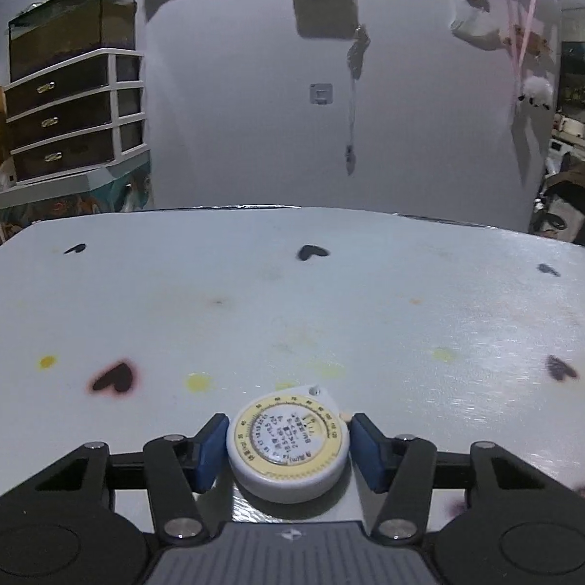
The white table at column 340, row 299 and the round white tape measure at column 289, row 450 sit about 15.3 centimeters from each other.
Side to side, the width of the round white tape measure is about 4.9 centimeters.
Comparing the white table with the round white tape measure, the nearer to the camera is the round white tape measure.
